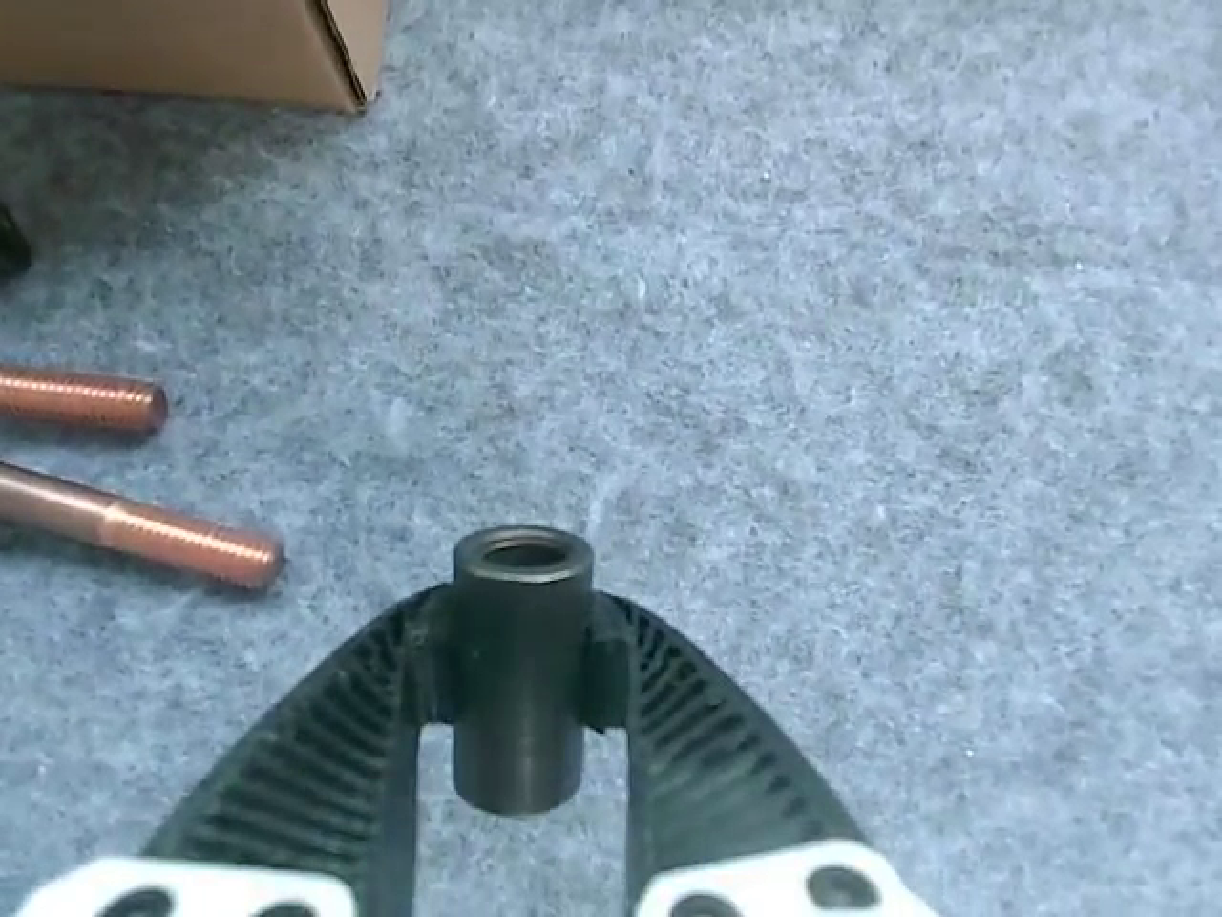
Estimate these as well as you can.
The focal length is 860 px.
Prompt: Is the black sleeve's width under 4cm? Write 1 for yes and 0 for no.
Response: 1

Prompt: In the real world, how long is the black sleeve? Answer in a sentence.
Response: From one end to the other, the black sleeve is roughly 4.0cm.

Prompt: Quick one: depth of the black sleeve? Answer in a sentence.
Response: From the viewpoint of this photo, the black sleeve is 11.8cm away.

